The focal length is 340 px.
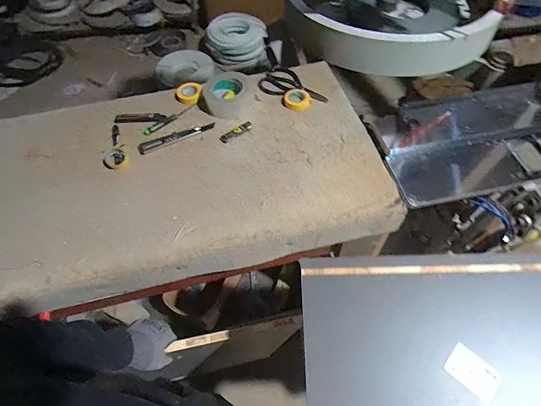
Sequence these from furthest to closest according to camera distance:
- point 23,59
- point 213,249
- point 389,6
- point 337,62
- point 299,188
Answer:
point 23,59 → point 337,62 → point 389,6 → point 299,188 → point 213,249

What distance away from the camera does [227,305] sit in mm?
1122

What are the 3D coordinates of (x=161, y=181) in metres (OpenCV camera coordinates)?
(-0.245, -0.049, 0.756)

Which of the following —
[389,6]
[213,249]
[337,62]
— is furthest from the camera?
[337,62]

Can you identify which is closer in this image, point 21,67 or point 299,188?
point 299,188

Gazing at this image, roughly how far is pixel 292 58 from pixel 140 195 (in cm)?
90.7

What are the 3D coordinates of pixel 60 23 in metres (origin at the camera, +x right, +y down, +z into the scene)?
(-1.230, -1.049, 1.974)

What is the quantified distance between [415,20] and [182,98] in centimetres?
80.3

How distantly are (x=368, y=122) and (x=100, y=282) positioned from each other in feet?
2.337

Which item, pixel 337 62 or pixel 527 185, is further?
pixel 337 62

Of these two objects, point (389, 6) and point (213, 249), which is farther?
point (389, 6)

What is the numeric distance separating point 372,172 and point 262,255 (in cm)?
30.1

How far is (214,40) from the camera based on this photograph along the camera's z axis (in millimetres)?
2368

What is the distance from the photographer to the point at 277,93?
2.929 ft

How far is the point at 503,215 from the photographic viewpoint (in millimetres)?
787

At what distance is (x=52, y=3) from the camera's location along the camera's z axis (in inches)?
69.34

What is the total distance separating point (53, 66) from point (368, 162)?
236.9cm

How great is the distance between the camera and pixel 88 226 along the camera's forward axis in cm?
71.1

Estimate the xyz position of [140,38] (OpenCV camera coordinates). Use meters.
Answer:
(-0.949, -1.195, 2.456)

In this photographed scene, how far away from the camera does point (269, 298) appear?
45.37 inches

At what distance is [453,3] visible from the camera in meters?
1.094

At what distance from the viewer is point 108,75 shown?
8.378 feet

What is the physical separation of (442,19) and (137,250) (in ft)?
3.767
